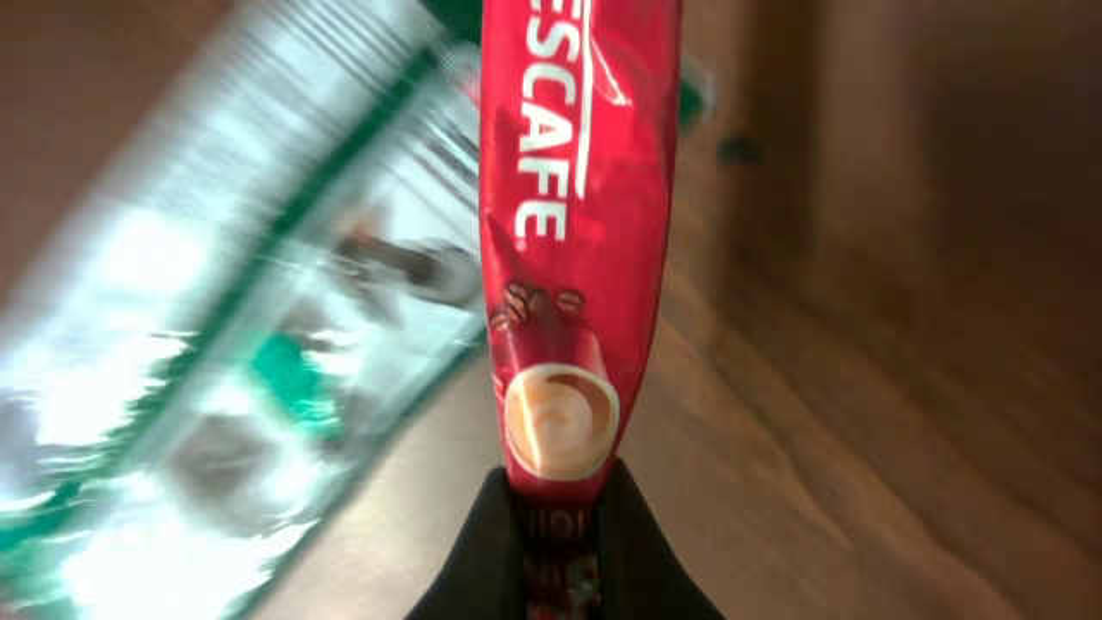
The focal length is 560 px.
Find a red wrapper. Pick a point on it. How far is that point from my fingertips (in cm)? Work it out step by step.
Where the fingertips would meet: pixel (544, 512), depth ≈ 9.5 cm
Red wrapper: pixel (579, 54), depth ≈ 7.7 cm
Ahead = object depth - fingertip depth = 7.7 - 9.5 = -1.8 cm
Right of the fingertips ≈ 0.5 cm
Down from the fingertips ≈ -7.0 cm
Straight-line distance = √(ahead² + right² + down²) = √((-1.8)² + 0.5² + (-7.0)²) = 7.2 cm
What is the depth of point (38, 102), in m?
0.209
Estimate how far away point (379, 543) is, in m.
0.198
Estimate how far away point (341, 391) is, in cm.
18.3
